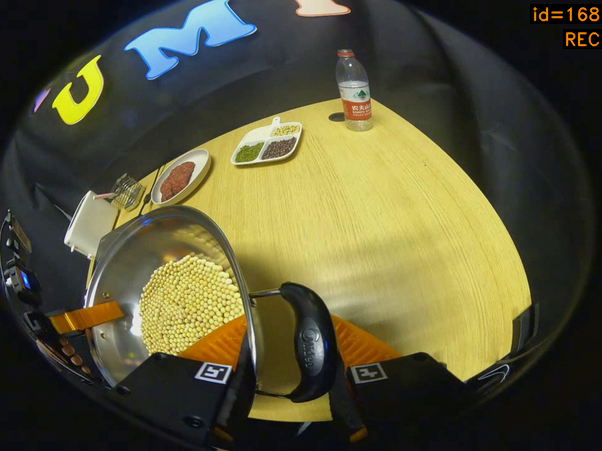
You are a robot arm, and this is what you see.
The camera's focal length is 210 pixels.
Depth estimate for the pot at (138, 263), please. Around 19.8cm.
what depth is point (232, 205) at Around 36.8cm.
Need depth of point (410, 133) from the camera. Somewhere near 34.6cm.
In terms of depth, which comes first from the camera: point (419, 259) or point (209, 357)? I'd say point (209, 357).
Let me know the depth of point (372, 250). 24.5cm, roughly.
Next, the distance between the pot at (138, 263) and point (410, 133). Looks like 55.3cm.
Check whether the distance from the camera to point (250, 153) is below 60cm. yep
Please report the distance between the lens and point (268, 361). Estimated at 19.5cm.
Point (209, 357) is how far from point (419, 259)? I'd say 24.6cm.
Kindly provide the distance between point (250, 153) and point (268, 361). That's roughly 46.0cm.
